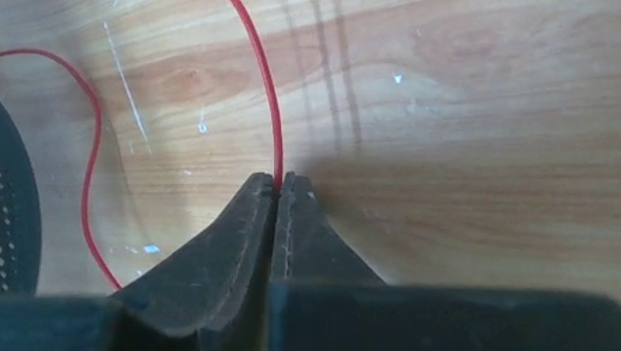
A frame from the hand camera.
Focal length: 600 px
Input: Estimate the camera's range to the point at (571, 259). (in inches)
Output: 4.4
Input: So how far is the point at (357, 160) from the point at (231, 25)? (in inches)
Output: 2.1
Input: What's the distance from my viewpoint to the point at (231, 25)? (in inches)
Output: 6.2
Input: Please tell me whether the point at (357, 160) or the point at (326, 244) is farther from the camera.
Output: point at (357, 160)
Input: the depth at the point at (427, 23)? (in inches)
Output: 4.7
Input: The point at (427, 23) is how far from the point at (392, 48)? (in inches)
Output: 0.4
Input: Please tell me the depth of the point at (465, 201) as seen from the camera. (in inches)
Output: 4.9
